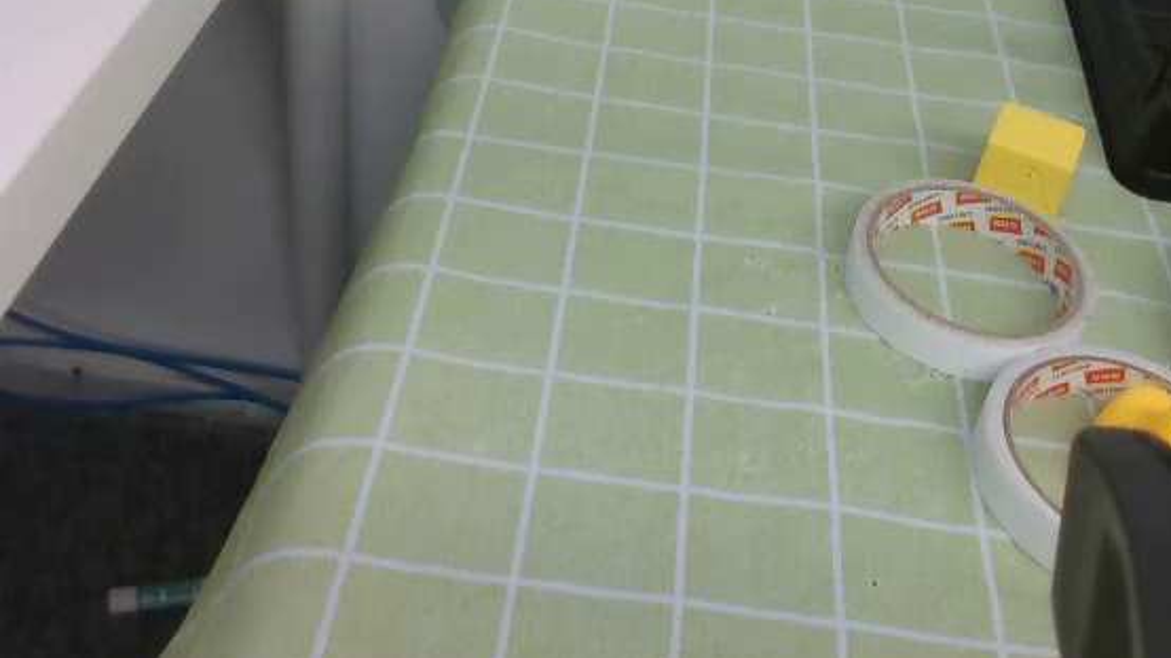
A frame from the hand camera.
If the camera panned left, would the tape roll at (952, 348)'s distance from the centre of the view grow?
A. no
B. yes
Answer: B.
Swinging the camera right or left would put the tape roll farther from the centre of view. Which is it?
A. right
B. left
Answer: B.
